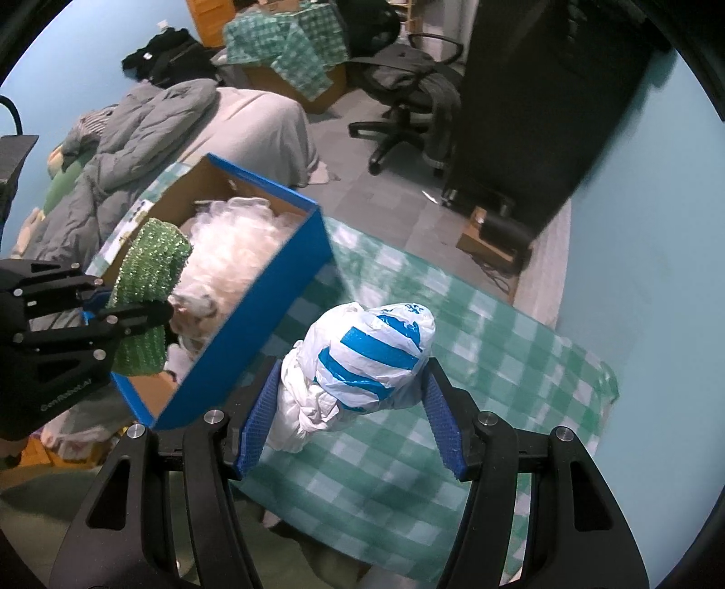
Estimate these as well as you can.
| the point at (118, 368) distance from viewpoint | 129 mm. |
| camera depth of the point at (313, 281) | 371 mm. |
| straight-line distance the point at (118, 368) to the point at (319, 365) | 147 mm. |
| straight-line distance the point at (262, 299) to the point at (151, 363) | 152 mm. |
| depth reading for the point at (262, 299) | 286 mm. |
